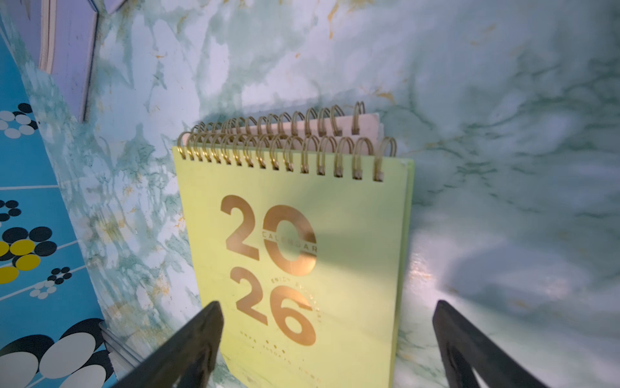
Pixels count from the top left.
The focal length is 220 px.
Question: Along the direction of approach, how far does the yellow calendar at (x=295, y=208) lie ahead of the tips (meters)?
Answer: ~0.032 m

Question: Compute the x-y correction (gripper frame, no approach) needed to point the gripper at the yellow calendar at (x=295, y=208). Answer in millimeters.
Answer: 14 mm left, 31 mm up

